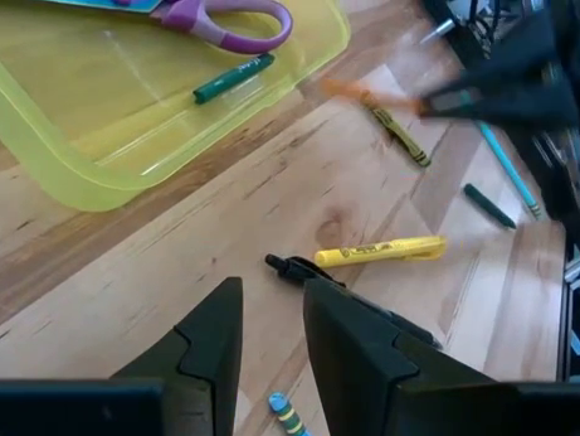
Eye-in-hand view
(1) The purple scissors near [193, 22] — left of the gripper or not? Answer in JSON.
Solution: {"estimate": true}
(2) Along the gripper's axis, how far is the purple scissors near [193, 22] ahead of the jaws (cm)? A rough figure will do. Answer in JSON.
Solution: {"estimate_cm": 14}
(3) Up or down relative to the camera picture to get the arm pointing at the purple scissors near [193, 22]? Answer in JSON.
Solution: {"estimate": "up"}
